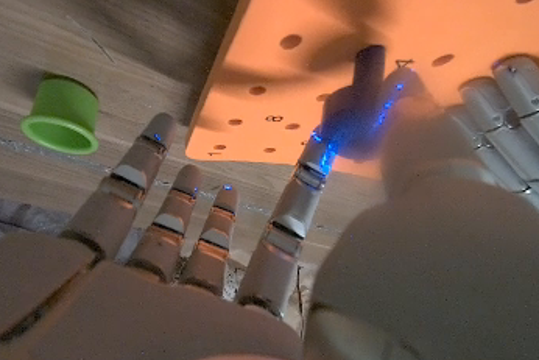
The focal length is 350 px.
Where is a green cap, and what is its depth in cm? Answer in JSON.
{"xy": [66, 112], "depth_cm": 22.6}
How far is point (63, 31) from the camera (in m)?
0.195
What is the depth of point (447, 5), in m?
0.147
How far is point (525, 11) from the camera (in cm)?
14.7
